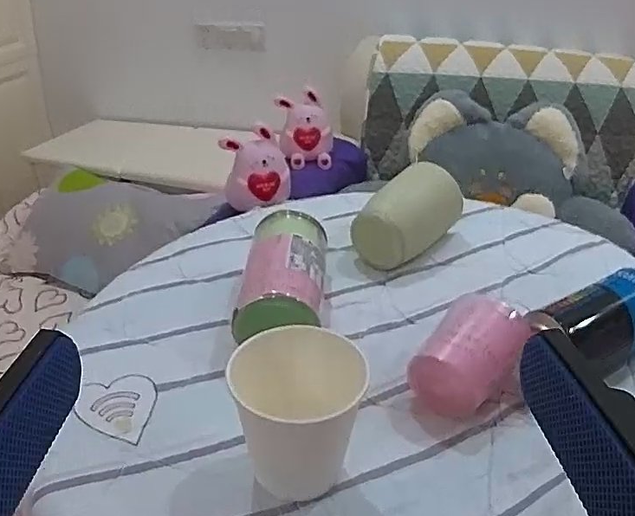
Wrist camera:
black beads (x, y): Can't see any black beads
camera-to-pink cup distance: 32.1 cm
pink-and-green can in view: Yes
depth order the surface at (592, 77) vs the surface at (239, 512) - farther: The surface at (592, 77)
